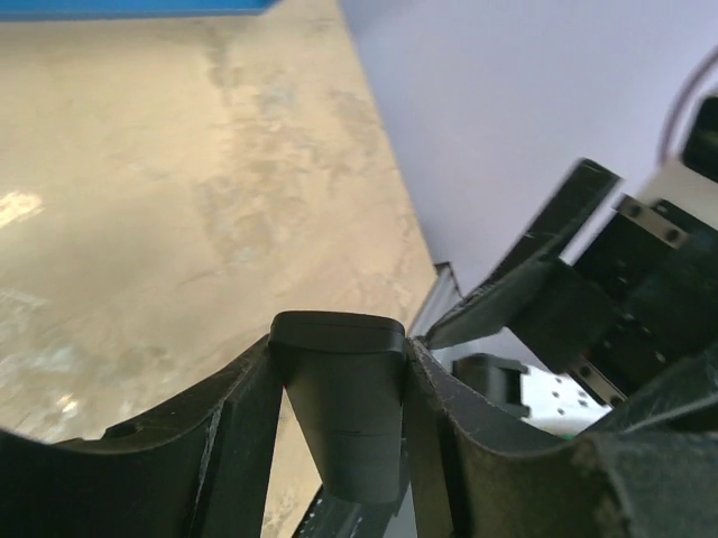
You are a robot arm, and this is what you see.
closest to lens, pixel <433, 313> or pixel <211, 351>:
pixel <211, 351>
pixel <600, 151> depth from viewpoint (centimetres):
59.4
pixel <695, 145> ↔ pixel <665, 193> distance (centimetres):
2.4
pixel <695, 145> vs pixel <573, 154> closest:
pixel <695, 145>
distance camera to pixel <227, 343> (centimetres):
35.1
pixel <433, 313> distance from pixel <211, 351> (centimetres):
42.8
